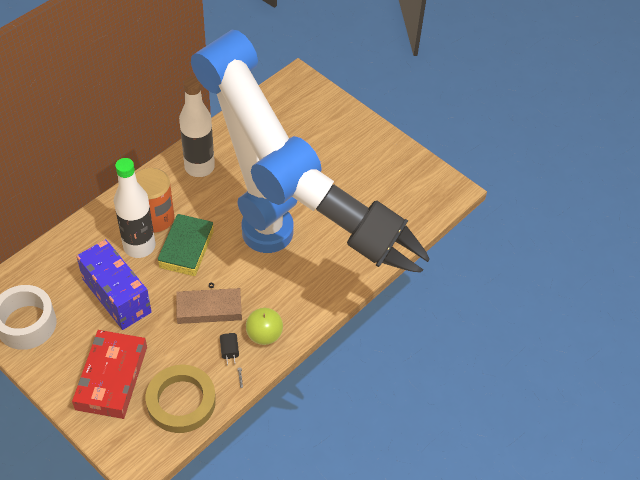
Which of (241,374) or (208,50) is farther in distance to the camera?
(241,374)

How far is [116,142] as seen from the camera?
2.431 metres

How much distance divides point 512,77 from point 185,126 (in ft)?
5.802

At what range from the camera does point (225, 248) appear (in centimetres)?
187.5

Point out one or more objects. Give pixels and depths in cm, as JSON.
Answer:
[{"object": "can", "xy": [157, 197], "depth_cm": 180.7}, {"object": "sponge", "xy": [186, 245], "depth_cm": 184.0}]

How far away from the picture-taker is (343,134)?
2.056m

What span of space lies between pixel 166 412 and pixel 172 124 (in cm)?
109.1

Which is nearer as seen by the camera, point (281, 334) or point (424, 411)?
point (281, 334)

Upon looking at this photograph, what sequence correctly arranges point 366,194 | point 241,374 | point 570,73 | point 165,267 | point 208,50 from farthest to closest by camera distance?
point 570,73
point 366,194
point 165,267
point 241,374
point 208,50

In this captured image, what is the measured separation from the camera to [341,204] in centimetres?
152.5

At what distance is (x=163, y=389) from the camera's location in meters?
1.694

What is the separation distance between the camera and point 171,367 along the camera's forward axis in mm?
1696

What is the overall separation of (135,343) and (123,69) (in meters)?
0.822

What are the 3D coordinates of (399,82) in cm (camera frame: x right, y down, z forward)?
(26.4, -52.3, 331.8)

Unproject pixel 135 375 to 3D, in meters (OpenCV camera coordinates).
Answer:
(-0.312, 0.229, 1.690)

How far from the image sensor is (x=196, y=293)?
70.33 inches

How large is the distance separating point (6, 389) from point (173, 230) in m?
1.006

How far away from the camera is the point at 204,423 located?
166.2 cm
